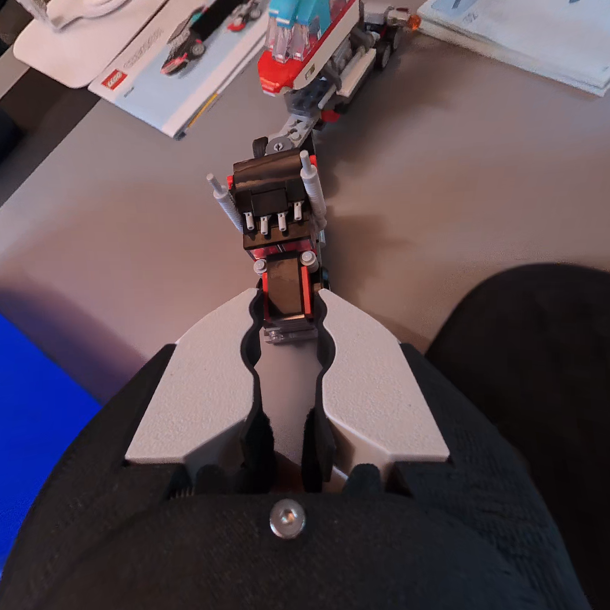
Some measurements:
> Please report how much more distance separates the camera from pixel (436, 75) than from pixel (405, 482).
5.8 in
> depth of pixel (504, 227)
6.6 in
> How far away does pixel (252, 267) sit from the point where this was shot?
7.5 in
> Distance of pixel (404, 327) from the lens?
6.3 in
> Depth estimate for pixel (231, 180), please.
5.7 in
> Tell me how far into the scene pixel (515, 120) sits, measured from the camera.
7.3 in
